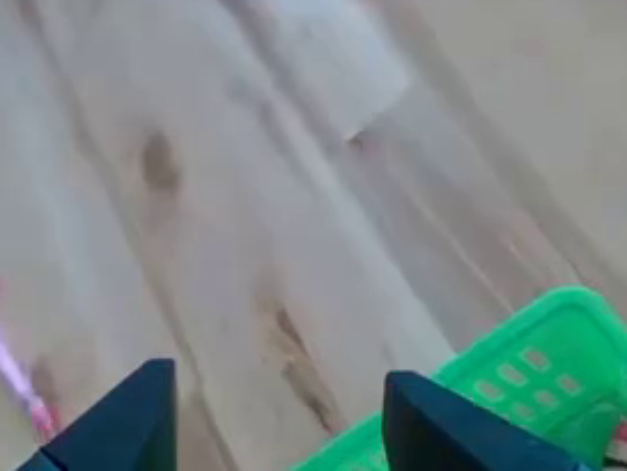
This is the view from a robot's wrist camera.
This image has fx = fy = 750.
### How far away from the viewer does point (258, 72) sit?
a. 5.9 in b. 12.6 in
b

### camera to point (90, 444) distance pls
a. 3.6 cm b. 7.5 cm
b

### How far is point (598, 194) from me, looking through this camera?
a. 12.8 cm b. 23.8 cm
b

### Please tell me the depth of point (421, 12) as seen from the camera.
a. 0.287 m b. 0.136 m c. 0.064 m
a

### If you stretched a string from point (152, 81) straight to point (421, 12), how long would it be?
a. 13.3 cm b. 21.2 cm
a

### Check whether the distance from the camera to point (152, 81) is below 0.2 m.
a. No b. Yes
a

